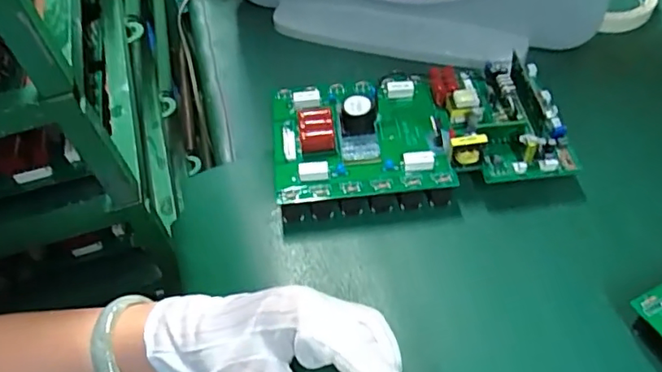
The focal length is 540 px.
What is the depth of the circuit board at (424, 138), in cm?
43.9
